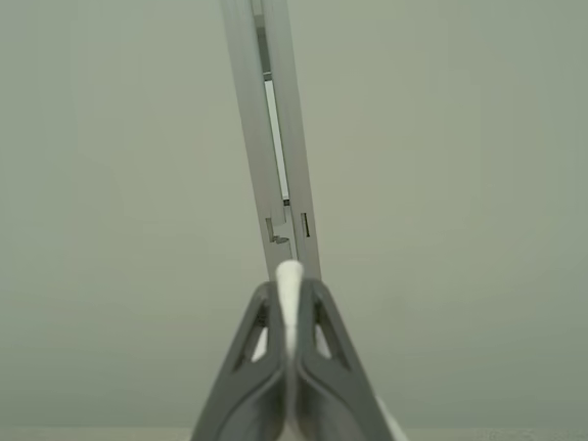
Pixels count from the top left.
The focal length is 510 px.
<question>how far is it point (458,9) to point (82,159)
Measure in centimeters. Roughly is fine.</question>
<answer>around 34 centimeters</answer>
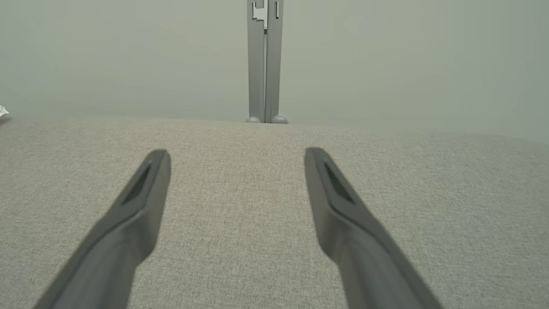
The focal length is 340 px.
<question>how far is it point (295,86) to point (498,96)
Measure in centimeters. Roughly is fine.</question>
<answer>around 38 centimeters</answer>
